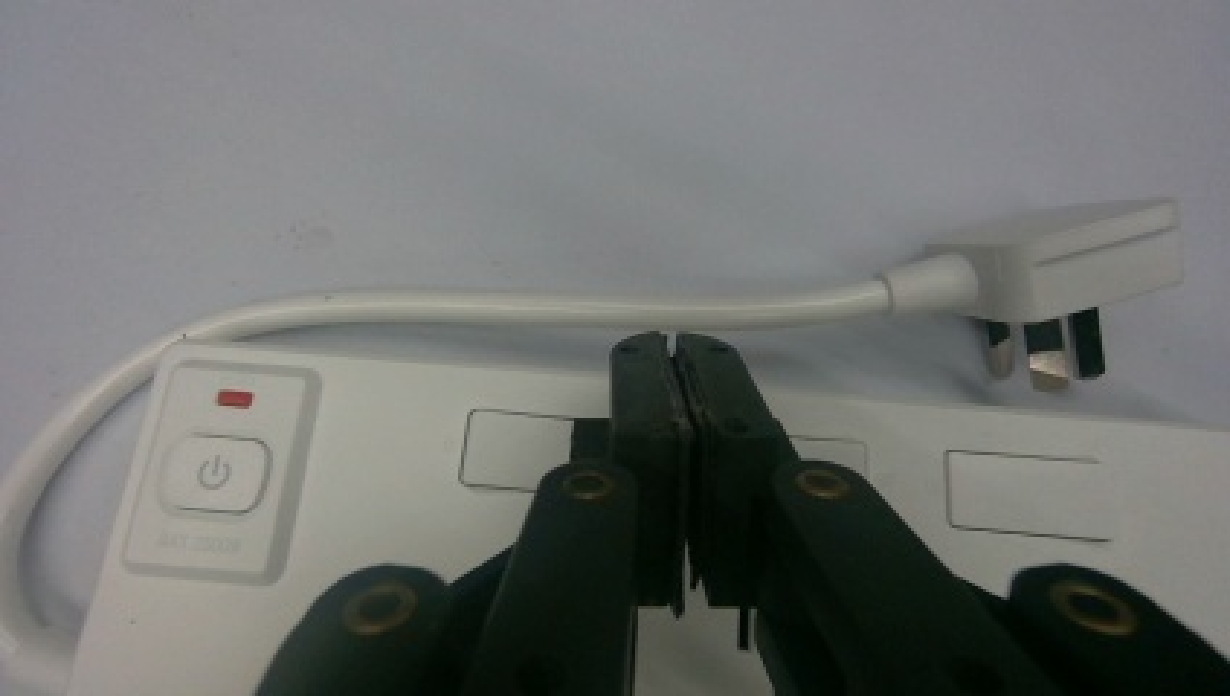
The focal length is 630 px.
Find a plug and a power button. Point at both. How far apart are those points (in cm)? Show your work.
Plug: pixel (1068, 259), depth ≈ 11.4 cm
Power button: pixel (216, 471), depth ≈ 11.4 cm
Difference in the image plane ≈ 16.0 cm
Depth difference = 11.4 - 11.4 = 0.0 cm
Total distance = √(difference in the image plane² + depth difference²) = √(16.0² + 0.0²) = 16.0 cm
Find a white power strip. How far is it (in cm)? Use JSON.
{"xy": [326, 465], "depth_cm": 11.6}
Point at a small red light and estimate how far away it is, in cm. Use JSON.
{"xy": [233, 398], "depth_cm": 11.7}
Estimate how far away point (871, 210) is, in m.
0.15
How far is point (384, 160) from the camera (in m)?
0.16
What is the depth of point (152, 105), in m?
0.17
